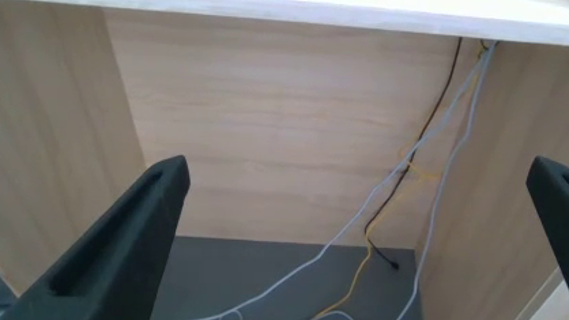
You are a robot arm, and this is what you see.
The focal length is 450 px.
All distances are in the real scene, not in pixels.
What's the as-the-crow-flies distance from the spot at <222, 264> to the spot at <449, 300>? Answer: 607 mm.
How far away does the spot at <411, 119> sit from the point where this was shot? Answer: 987 mm.
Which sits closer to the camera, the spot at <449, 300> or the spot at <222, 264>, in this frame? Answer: The spot at <449, 300>.
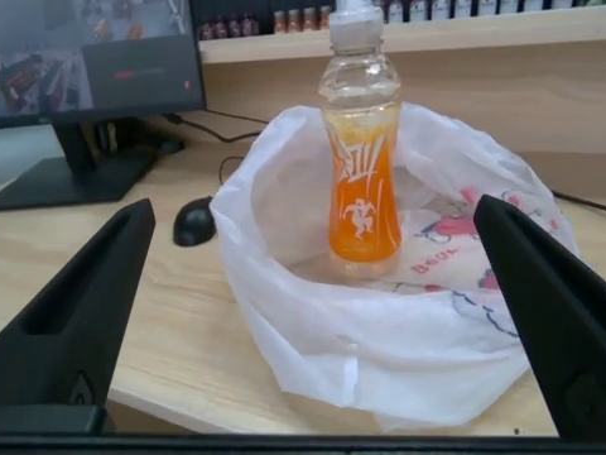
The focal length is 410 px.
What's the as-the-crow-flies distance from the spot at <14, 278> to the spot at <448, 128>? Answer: 498 mm.
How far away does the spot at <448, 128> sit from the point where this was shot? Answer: 429 mm.
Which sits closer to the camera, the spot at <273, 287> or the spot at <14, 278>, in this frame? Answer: The spot at <273, 287>.
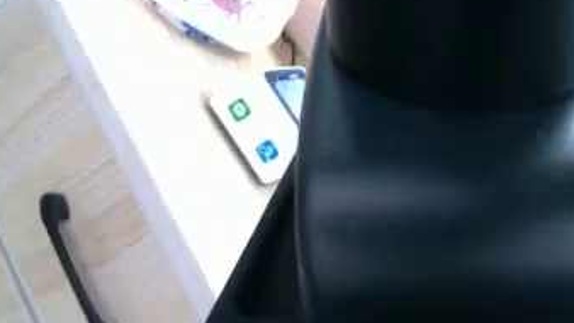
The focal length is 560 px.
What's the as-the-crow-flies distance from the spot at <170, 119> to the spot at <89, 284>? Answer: 140 mm.
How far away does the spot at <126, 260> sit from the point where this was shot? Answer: 418 mm.
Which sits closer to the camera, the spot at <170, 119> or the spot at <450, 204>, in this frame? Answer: The spot at <450, 204>.
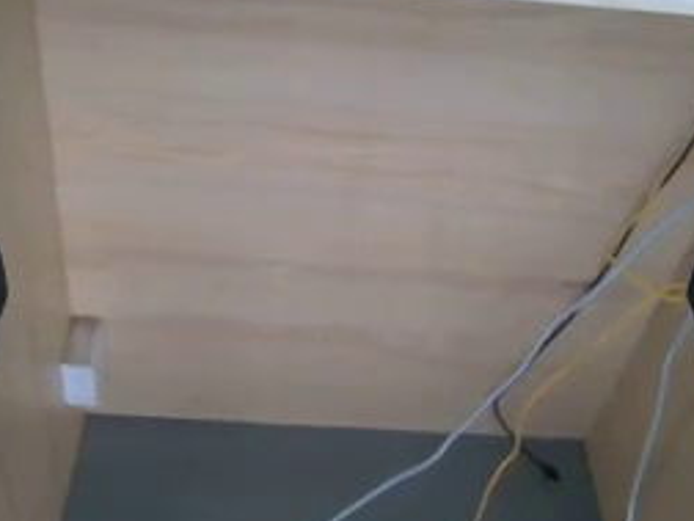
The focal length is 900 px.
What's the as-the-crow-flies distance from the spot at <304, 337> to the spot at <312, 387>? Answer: 100 mm.
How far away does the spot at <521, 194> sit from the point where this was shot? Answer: 1036 mm.
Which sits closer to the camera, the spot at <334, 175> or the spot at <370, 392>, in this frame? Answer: The spot at <334, 175>.
